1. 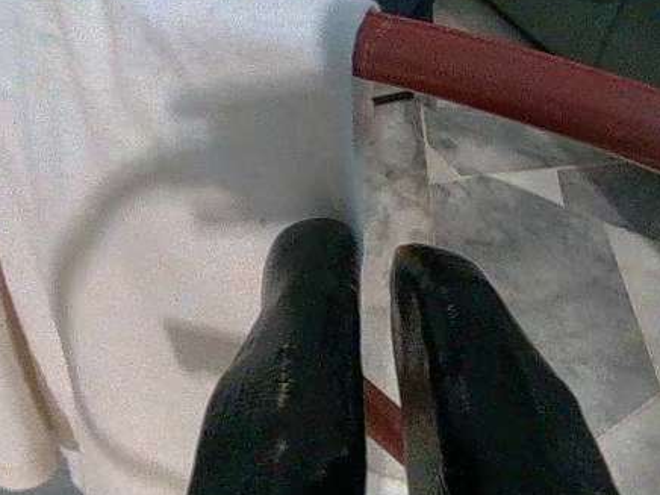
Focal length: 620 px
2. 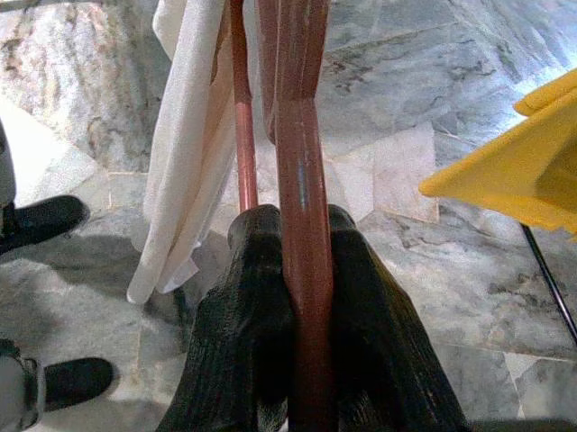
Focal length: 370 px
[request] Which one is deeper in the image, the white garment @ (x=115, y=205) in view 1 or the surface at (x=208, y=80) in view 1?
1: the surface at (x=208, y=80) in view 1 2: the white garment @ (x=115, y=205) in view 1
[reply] 2
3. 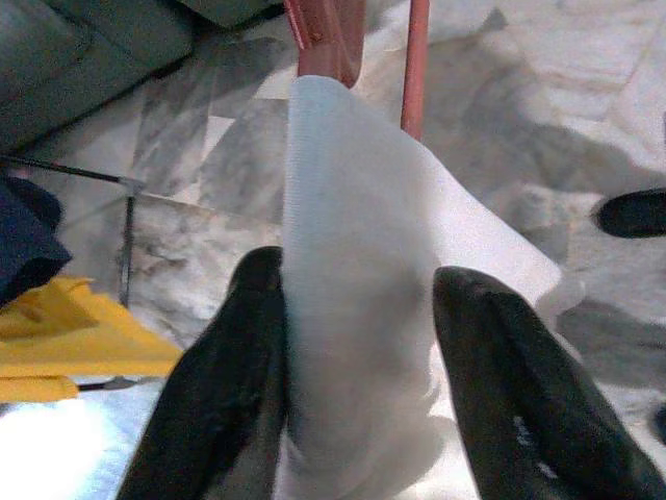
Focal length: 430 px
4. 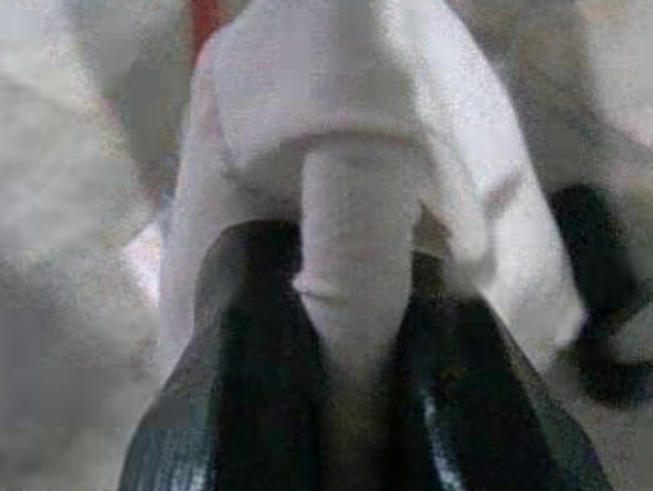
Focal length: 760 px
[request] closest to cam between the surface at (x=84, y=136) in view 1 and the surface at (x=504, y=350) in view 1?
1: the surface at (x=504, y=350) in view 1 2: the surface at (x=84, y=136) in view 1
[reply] 1
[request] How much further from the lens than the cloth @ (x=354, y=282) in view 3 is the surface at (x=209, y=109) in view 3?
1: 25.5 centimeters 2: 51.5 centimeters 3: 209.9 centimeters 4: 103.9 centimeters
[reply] 4
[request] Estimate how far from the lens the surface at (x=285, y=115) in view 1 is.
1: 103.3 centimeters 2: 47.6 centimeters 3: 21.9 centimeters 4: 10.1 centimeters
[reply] 4
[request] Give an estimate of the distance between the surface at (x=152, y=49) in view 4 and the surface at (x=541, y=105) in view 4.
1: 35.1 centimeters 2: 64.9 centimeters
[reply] 1
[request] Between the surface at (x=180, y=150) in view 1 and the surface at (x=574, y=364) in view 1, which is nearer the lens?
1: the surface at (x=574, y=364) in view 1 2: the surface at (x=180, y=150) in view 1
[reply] 2
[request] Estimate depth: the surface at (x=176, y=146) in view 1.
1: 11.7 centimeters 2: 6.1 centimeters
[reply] 1
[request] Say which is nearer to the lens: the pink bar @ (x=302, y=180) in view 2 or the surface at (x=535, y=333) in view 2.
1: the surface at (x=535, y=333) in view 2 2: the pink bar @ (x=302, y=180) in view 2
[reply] 2
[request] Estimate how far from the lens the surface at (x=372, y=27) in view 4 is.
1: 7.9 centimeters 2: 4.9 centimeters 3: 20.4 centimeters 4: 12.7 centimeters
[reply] 1
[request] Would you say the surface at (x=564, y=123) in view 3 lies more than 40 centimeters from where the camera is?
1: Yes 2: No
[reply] 1
